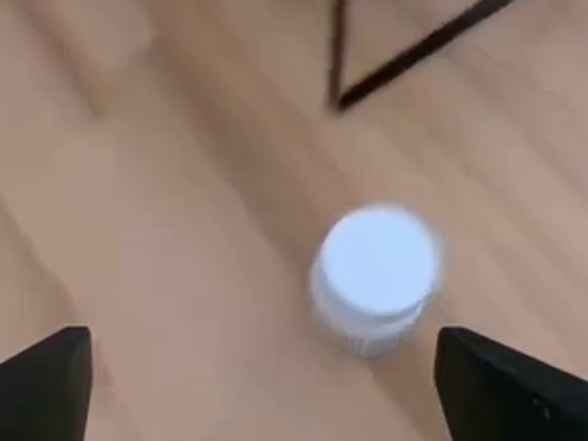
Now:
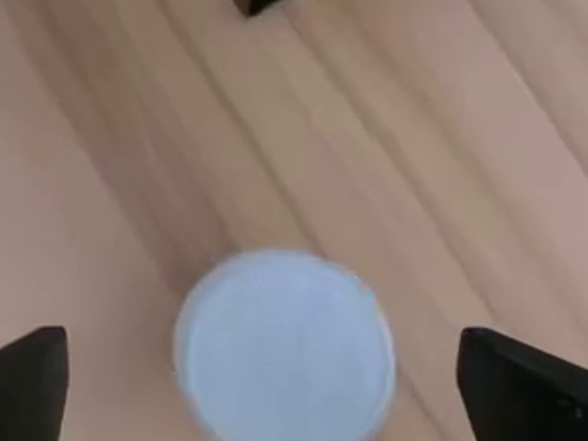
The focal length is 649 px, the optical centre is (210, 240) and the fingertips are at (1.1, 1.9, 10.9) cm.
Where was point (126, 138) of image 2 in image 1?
[267, 196]
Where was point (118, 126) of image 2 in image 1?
[261, 189]
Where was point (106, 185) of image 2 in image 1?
[256, 225]
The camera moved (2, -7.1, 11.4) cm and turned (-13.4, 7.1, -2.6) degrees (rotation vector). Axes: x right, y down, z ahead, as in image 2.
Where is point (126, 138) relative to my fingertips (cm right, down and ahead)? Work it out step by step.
Match in image 1: (267, 196)
Lens distortion: small
Without the rotation = (267, 196) rotated by (13.4, -7.1, 2.6) degrees = (192, 39)
Shift in y = 39 − 138 = -99 px
Pixels from centre = 39 − 240 = -201 px
Depth = (focal length × move down − pixels from centre × move ahead) ÷ shift = (649 × (-7.1) − (-201) × 11.4) ÷ (-99) = (-4607.9 − (-2291.4)) ÷ (-99) = -2316.5 ÷ (-99) = 23.4 cm
Right of the camera = (x − centre x) × depth ÷ focal length = (126 − 210) × 23.4 ÷ 649 = -3.0 cm
Down from the camera = (y − centre y) × depth ÷ focal length = (138 − 240) × 23.4 ÷ 649 = -3.7 cm
Offset = (right, down, depth) − fingertips = (-3.0, -3.7, 23.4) − (1.1, 1.9, 10.9) = (-4.1, -5.6, 12.5) cm
Between the fingers? no
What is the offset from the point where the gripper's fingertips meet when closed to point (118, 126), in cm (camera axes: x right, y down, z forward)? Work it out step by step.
Match in image 1: (261, 189)
Lens distortion: small
Without the rotation = (261, 189) rotated by (13.4, -7.1, 2.6) degrees = (187, 31)
Shift in y = 31 − 126 = -95 px
Pixels from centre = 31 − 240 = -209 px
Depth = (focal length × move down − pixels from centre × move ahead) ÷ shift = (649 × (-7.1) − (-209) × 11.4) ÷ (-95) = (-4607.9 − (-2382.6)) ÷ (-95) = -2225.3 ÷ (-95) = 23.4 cm
Right of the camera = (x − centre x) × depth ÷ focal length = (118 − 210) × 23.4 ÷ 649 = -3.3 cm
Down from the camera = (y − centre y) × depth ÷ focal length = (126 − 240) × 23.4 ÷ 649 = -4.1 cm
Offset = (right, down, depth) − fingertips = (-3.3, -4.1, 23.4) − (1.1, 1.9, 10.9) = (-4.4, -6.0, 12.5) cm
Between the fingers? no
